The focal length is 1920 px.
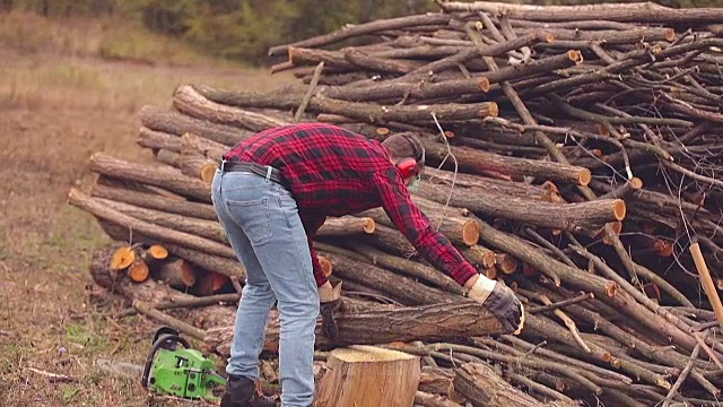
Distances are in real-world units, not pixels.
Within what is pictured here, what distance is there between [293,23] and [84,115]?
42.1 feet

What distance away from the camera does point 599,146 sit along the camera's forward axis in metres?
15.0

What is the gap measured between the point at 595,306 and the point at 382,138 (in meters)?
3.77

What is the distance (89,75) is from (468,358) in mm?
28965

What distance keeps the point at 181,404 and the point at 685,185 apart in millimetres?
4563

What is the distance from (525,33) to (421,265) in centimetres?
415

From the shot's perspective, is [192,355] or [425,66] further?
[425,66]

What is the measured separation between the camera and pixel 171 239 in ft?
52.9

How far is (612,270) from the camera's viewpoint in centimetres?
1347

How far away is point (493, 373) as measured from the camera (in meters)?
10.9

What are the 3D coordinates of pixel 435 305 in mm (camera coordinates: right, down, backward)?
(394, 545, -10242)

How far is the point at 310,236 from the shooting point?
33.4ft

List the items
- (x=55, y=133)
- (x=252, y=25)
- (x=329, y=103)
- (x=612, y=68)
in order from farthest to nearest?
(x=252, y=25), (x=55, y=133), (x=329, y=103), (x=612, y=68)

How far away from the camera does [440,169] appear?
15.1 metres

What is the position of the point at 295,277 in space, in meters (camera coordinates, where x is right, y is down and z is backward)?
(-0.32, 0.36, -9.42)

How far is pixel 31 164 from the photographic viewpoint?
28406mm

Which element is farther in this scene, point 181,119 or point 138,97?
point 138,97

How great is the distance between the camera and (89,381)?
1205 centimetres

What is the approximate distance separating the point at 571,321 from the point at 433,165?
3.22 metres

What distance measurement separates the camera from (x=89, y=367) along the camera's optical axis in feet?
41.3

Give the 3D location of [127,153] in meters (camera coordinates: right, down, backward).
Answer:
(-3.80, -0.81, -31.14)

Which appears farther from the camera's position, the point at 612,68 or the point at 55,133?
the point at 55,133

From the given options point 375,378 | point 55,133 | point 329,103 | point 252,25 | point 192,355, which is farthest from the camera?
point 252,25
